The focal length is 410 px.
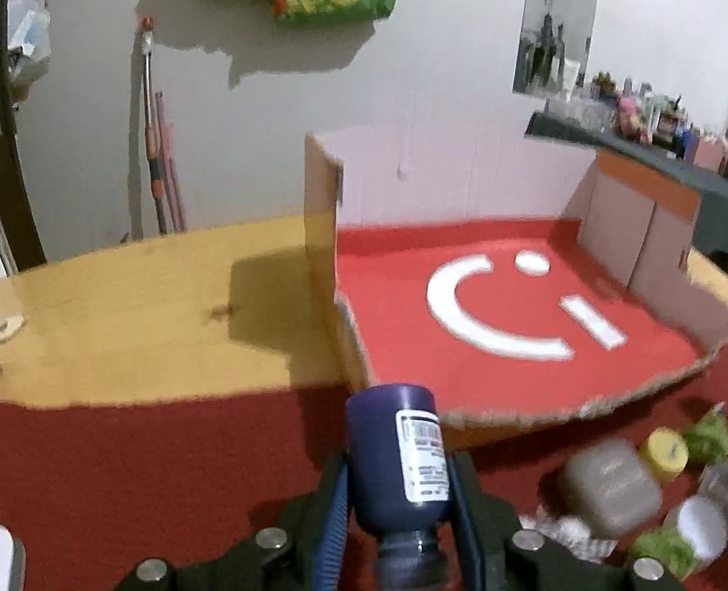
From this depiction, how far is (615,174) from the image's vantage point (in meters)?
0.316

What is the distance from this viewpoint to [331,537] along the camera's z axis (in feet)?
0.253

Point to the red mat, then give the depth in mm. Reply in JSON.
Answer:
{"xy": [101, 465], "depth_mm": 171}

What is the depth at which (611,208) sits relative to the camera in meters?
0.328

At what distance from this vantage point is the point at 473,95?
45.98 inches

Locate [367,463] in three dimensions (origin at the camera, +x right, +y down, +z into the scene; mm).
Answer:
(1, 43, 97)

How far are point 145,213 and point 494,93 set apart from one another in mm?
1169

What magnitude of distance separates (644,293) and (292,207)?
1114 millimetres

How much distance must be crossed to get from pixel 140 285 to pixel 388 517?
320 mm

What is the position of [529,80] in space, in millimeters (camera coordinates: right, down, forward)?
(533, -758, 1169)

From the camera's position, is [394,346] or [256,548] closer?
[256,548]

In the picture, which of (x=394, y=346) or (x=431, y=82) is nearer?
(x=394, y=346)

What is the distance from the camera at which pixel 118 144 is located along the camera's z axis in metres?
1.016

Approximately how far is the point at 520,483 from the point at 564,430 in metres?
0.047

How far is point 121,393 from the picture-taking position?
21.7cm

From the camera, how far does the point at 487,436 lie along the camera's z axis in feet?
0.533

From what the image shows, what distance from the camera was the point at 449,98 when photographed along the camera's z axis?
3.817 ft

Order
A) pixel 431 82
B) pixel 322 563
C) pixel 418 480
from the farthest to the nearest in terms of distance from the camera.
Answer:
pixel 431 82 → pixel 418 480 → pixel 322 563

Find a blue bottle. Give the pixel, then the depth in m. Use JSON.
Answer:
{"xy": [399, 472], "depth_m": 0.094}

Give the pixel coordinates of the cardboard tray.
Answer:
(518,412)
